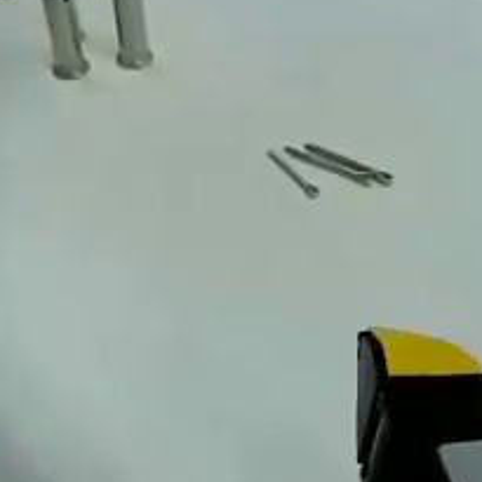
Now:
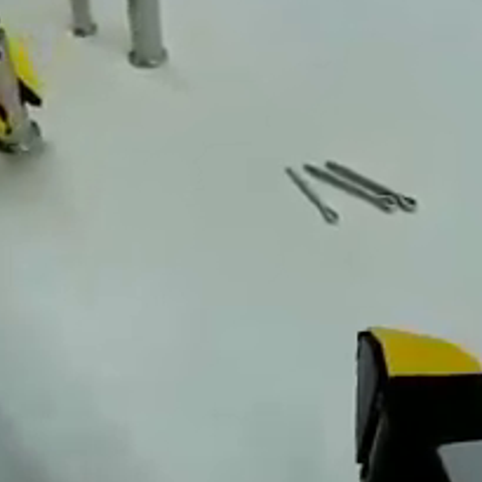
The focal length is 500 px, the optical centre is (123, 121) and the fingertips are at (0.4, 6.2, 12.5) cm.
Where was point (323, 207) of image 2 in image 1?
[305, 184]
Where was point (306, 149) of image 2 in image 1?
[287, 133]
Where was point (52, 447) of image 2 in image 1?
[45, 446]
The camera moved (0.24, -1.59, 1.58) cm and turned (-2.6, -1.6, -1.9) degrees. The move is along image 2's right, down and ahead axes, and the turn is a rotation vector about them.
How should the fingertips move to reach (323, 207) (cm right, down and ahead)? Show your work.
Same point in image 1: (305, 184)
Lens distortion: significant, but it mostly cancels in the depth
Without the rotation = (305, 184) rotated by (2.6, 1.6, 1.9) degrees = (318, 168)
Shift in y = 168 - 207 = -39 px
Pixels from centre = 168 - 121 = 47 px
Depth = (focal length * move down - pixels from centre * move ahead) / shift = (500 * (-1.59) - 47 * 1.58) / (-39) = (-795 - 74.26) / (-39) = -869.26 / (-39) = 22.3 cm
Right of the camera: about 9.6 cm
Down from the camera: about 4.1 cm
Offset = (right, down, depth) - fingertips = (9.6, 4.1, 22.3) - (0.4, 6.2, 12.5) = (9.2, -2.1, 9.8) cm
If I closed now, would that point be between the fingertips? no
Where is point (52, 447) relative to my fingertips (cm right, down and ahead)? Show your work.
Same point in image 1: (45, 446)
Lens distortion: too large to triangulate
Depth: about 15.6 cm
Right of the camera: about -2.6 cm
Down from the camera: about 12.2 cm
Offset = (right, down, depth) - fingertips = (-2.6, 12.2, 15.6) - (0.4, 6.2, 12.5) = (-3.0, 6.0, 3.1) cm
If I closed now, would that point be between the fingertips? no
